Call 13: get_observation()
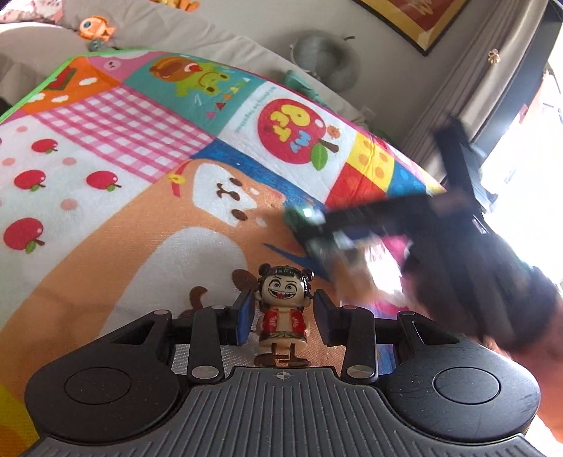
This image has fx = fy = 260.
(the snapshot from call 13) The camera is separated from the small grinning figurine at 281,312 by 0.123 m.
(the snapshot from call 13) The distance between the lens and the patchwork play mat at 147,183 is 0.208 m.
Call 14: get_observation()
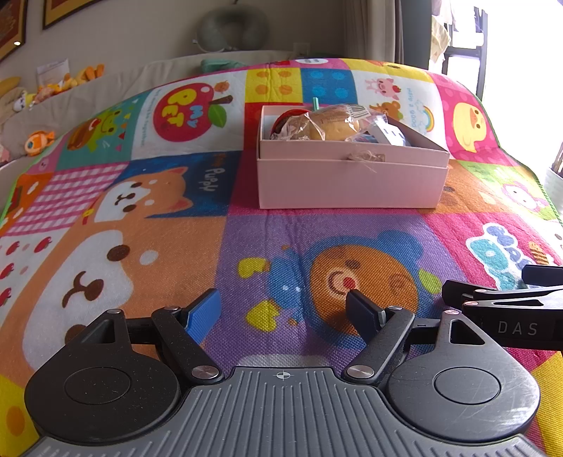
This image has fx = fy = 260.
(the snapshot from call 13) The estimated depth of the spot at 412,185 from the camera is 0.495 m.
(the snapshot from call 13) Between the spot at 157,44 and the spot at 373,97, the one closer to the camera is the spot at 157,44.
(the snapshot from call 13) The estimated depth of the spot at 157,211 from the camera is 0.187 m.
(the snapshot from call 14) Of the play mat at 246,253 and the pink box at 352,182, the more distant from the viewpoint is the pink box.
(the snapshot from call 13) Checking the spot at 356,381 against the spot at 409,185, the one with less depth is the spot at 356,381.
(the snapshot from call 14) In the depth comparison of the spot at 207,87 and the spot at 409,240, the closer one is the spot at 409,240.
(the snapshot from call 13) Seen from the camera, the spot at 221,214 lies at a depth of 0.231 m.
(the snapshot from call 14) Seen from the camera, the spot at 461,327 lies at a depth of 0.078 m.
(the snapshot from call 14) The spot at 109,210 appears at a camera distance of 0.258 m.
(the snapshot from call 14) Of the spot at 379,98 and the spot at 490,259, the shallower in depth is the spot at 490,259.
